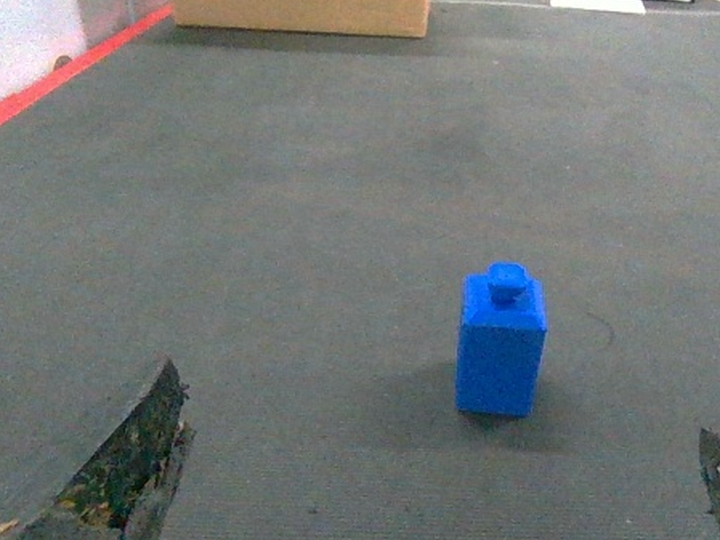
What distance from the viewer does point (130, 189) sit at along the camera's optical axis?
0.641 metres

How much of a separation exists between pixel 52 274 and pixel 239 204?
171 millimetres

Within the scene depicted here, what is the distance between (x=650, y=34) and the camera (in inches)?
47.79

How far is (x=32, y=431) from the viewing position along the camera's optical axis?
1.259 ft

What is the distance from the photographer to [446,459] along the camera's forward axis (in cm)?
36.1

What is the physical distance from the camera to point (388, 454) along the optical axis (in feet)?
1.197

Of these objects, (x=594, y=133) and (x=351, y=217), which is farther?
(x=594, y=133)

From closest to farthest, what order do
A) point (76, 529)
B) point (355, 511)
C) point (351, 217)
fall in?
point (76, 529), point (355, 511), point (351, 217)

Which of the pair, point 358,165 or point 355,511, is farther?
point 358,165

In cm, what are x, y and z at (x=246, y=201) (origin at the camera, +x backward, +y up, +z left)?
(-62.1, 6.6, 10.7)

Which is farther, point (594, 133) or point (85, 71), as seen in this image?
point (85, 71)

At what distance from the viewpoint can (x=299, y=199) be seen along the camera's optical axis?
0.620 metres

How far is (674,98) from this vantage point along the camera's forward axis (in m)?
0.893

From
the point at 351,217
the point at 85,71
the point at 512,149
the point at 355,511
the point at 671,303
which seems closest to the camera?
the point at 355,511

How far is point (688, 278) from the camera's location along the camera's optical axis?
0.506m

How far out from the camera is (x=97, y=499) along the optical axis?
7.9cm

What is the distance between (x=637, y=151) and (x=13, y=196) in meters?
0.658

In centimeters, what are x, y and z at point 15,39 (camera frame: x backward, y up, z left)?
(-88.5, 30.9, 45.9)

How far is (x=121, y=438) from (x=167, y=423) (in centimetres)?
1.3

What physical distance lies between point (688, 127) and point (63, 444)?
0.876 metres

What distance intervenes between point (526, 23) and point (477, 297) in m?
1.082

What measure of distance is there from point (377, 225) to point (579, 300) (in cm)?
19.0

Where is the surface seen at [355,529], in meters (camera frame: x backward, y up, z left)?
(-0.329, -0.130, 0.002)
